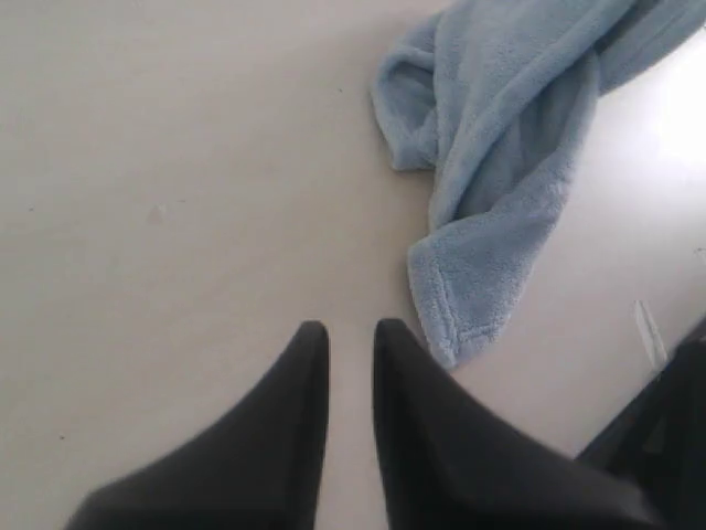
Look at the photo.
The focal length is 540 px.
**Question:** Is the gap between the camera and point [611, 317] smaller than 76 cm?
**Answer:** Yes

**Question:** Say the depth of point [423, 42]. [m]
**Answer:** Approx. 0.510 m

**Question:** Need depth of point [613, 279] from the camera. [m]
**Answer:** Approx. 0.472 m

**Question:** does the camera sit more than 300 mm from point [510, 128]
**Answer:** Yes

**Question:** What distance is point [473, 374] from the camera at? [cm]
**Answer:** Approx. 39.4 cm

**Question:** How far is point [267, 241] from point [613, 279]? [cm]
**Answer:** Approx. 30.1 cm

